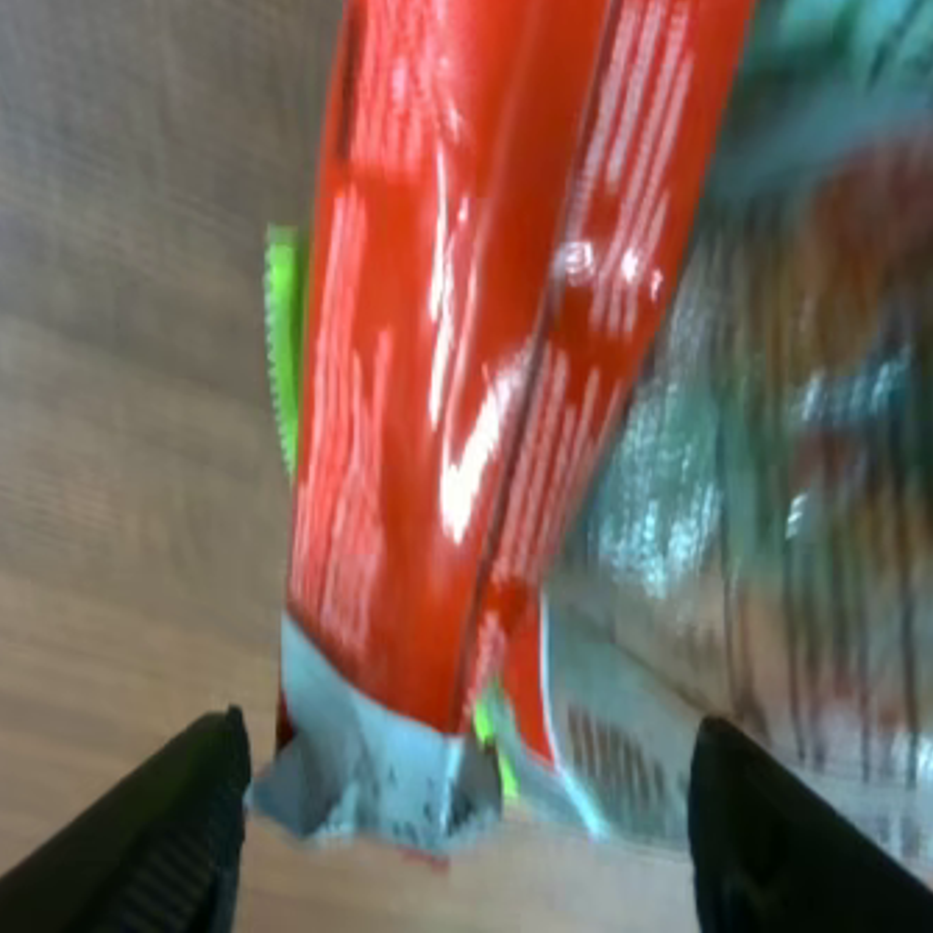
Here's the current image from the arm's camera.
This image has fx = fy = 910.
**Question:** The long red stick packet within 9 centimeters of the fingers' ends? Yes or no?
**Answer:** yes

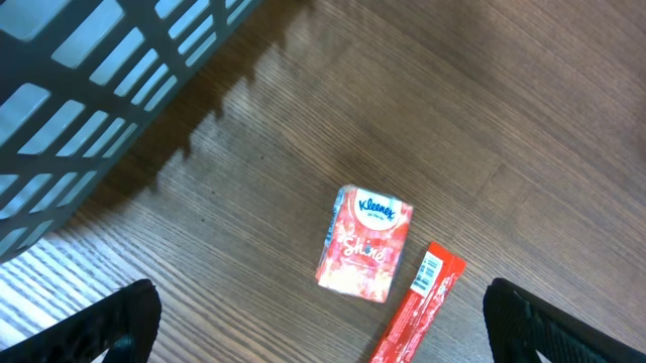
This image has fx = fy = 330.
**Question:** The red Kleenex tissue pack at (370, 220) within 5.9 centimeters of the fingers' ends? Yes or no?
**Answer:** no

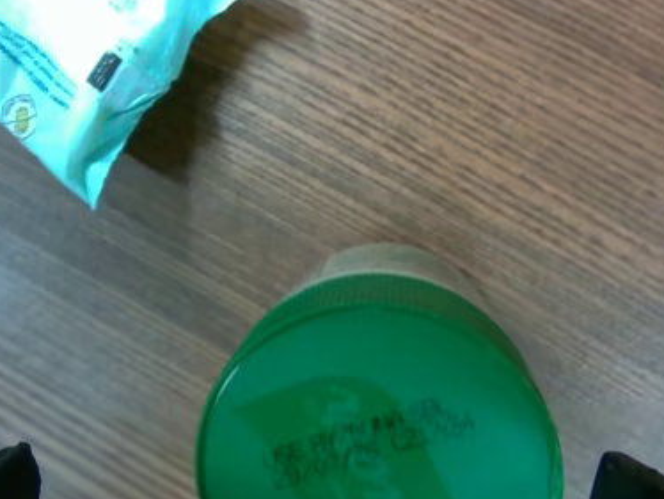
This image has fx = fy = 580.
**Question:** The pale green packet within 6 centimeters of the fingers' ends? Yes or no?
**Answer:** no

